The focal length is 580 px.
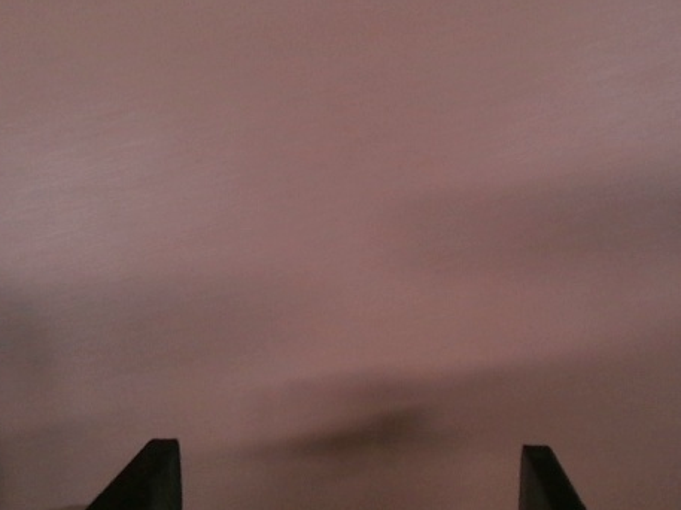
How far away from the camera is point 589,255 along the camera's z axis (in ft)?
0.66

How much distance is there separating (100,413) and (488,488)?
5.74 inches

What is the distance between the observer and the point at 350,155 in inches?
8.09

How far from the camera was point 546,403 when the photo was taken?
20.7 cm

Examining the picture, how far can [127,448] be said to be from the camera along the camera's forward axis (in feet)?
0.72

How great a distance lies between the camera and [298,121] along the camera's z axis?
20.6 cm

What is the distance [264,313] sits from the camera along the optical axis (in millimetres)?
212

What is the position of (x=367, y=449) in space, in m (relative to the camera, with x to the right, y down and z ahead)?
(0.010, 0.072, 0.213)

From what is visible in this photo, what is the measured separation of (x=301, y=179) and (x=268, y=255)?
3.0 cm

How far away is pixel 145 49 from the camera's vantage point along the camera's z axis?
0.21 metres

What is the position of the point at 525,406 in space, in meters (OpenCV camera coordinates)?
(0.068, 0.056, 0.207)

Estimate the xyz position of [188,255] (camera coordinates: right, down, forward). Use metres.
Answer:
(-0.054, 0.000, 0.213)

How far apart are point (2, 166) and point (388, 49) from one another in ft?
0.47

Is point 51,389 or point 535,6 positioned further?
point 51,389

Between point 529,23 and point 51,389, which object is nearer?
point 529,23

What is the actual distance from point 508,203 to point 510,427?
0.270ft

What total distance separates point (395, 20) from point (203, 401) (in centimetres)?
15.4

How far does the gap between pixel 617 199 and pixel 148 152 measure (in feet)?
0.55

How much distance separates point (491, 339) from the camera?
207 millimetres

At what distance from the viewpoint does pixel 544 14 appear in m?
0.20
